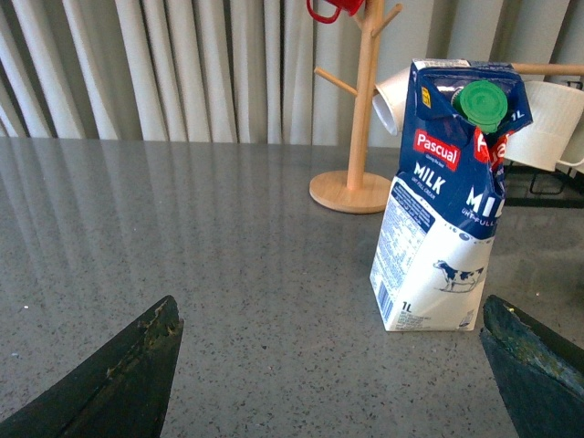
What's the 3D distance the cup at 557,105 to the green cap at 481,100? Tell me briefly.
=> Approximately 11.6 inches.
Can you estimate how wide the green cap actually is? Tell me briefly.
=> The green cap: about 1.2 inches.
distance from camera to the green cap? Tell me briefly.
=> Approximately 8.6 inches.
